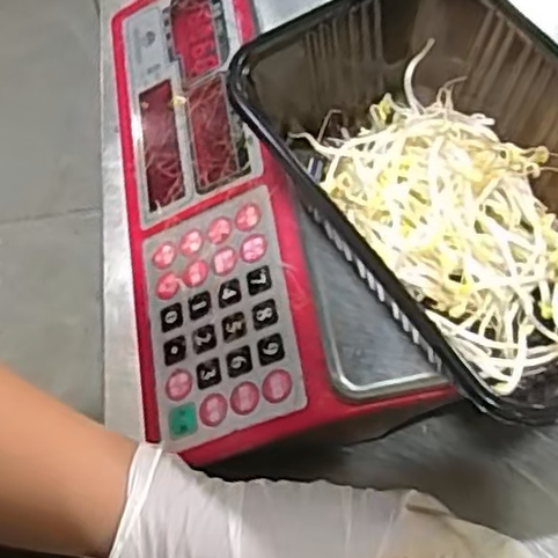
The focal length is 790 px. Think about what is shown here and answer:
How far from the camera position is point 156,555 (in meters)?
0.300

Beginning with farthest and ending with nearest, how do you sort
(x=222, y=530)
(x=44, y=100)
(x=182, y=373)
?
(x=44, y=100), (x=182, y=373), (x=222, y=530)

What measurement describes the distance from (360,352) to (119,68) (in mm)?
268

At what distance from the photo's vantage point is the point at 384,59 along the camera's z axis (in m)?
0.360

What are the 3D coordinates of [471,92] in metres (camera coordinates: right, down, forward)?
(0.086, -0.084, 0.348)

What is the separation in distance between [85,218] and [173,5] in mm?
1042

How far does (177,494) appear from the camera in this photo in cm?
31.1

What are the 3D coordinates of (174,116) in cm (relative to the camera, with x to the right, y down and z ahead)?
(-5.9, -9.2, 45.2)

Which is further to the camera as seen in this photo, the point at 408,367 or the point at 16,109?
the point at 16,109

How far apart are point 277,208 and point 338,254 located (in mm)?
62

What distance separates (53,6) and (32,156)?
0.392m

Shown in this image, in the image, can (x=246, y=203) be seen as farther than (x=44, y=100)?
No

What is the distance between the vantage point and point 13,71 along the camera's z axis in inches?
66.33

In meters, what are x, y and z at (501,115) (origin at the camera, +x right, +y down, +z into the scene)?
(0.097, -0.071, 0.337)

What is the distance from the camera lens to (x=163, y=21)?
1.603 feet

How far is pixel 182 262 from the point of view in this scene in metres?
0.408

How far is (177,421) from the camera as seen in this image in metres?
0.373

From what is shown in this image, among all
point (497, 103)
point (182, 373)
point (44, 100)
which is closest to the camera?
point (497, 103)

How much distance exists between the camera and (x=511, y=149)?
32.7 centimetres

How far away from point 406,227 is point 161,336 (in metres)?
0.140

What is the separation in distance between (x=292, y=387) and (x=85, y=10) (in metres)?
1.529

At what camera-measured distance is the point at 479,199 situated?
0.325 m

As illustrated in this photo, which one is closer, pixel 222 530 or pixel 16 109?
pixel 222 530
